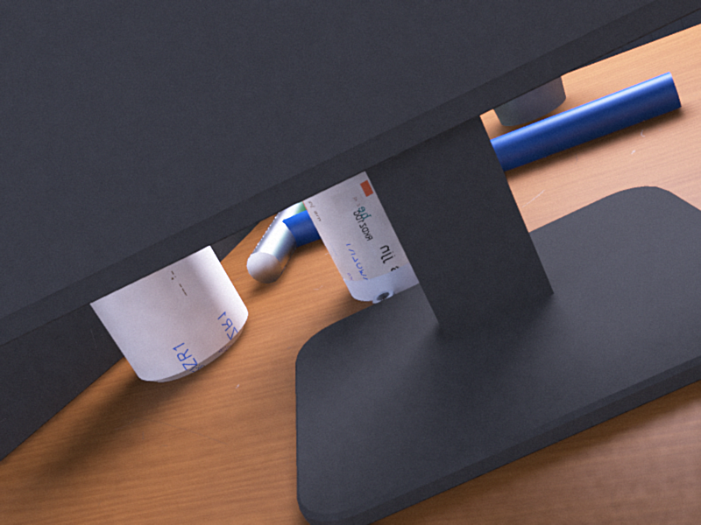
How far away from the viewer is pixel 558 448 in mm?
300

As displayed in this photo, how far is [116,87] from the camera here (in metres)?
0.322

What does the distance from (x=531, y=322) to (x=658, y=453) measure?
101 millimetres

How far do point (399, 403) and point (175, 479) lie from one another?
0.131 m

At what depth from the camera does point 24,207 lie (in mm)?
336

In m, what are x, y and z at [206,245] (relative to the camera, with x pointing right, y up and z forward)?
(-0.063, 0.007, 0.348)

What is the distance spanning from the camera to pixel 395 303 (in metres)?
0.447

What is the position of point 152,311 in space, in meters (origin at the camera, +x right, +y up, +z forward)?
(-0.122, -0.030, 0.494)

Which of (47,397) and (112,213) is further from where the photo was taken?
(47,397)

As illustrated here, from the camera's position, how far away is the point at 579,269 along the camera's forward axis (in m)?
0.388

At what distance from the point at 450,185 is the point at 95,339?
1.088ft

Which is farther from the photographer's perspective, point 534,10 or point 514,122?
point 514,122

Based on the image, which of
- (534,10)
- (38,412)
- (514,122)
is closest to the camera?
(534,10)

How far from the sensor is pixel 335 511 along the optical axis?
310 mm

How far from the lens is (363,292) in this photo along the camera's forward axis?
490 mm

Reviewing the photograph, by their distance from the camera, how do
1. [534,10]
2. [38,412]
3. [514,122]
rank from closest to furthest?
[534,10] → [38,412] → [514,122]

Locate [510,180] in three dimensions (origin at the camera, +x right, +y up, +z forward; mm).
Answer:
(112, 57, 561)

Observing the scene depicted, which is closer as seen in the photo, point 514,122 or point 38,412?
point 38,412

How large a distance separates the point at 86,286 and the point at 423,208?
15.3 cm

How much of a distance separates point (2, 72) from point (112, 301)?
20.3 cm

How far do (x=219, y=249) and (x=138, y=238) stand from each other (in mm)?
360

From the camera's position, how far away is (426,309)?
42.4 centimetres

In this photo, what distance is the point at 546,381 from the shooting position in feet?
1.056
